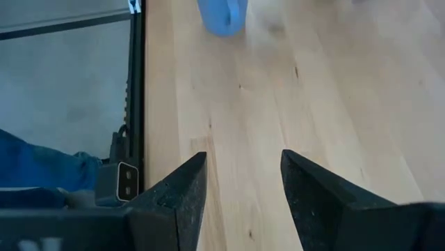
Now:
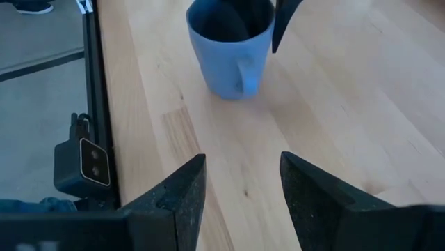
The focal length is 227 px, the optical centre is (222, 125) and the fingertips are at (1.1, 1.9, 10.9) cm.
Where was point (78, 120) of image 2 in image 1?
[118, 138]
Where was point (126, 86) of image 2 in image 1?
[161, 103]
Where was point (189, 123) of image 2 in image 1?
[213, 154]
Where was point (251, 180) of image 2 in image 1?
[257, 220]
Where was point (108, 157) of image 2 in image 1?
[139, 173]
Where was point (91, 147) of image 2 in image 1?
[126, 168]
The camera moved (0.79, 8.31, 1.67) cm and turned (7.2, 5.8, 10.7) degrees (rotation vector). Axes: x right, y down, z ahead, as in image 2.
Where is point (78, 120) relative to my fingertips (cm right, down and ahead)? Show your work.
Same point in image 1: (118, 138)
Lens distortion: small
With the camera's turn undone = (118, 138) rotated by (-7.2, -5.8, -10.7) degrees = (94, 191)
Parallax in y = 191 − 120 = 71 px
Pixels from centre = 191 − 125 = 66 px
Depth = (focal length × move down − pixels from centre × move ahead) / parallax = (227 × 8.31 − 66 × 1.67) / 71 = (1886.37 − 110.22) / 71 = 1776.15 / 71 = 25.0 cm
Right of the camera = (x − centre x) × depth / focal length = (78 − 222) × 25.0 / 227 = -15.9 cm
Down from the camera = (y − centre y) × depth / focal length = (120 − 125) × 25.0 / 227 = -0.6 cm
From the fingertips = (right, down, depth) − fingertips = (-15.9, -0.6, 25.0) − (1.1, 1.9, 10.9) = (-17.0, -2.5, 14.1) cm
Would closing now pinch that exact spot? no
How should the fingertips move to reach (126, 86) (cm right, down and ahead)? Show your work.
Same point in image 1: (161, 103)
Lens distortion: small
With the camera's turn undone = (161, 103) rotated by (-7.2, -5.8, -10.7) degrees = (135, 145)
Parallax in y = 145 − 86 = 59 px
Pixels from centre = 145 − 125 = 20 px
Depth = (focal length × move down − pixels from centre × move ahead) / parallax = (227 × 8.31 − 20 × 1.67) / 59 = (1886.37 − 33.4) / 59 = 1852.97 / 59 = 31.4 cm
Right of the camera = (x − centre x) × depth / focal length = (126 − 222) × 31.4 / 227 = -13.3 cm
Down from the camera = (y − centre y) × depth / focal length = (86 − 125) × 31.4 / 227 = -5.4 cm
From the fingertips = (right, down, depth) − fingertips = (-13.3, -5.4, 31.4) − (1.1, 1.9, 10.9) = (-14.4, -7.3, 20.5) cm
Would closing now pinch that exact spot? no
